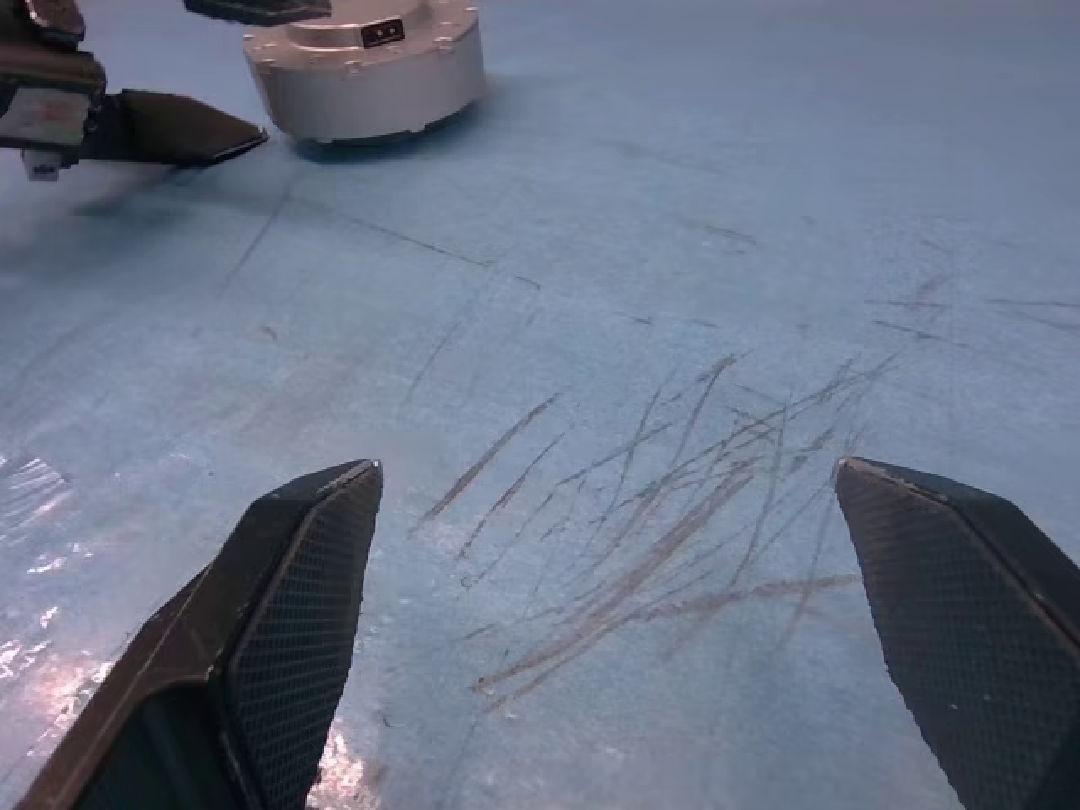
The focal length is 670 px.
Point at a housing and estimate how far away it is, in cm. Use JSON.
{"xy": [363, 70], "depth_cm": 24.6}
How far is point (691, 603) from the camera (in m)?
0.128
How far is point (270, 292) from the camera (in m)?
0.209
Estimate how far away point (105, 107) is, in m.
0.269
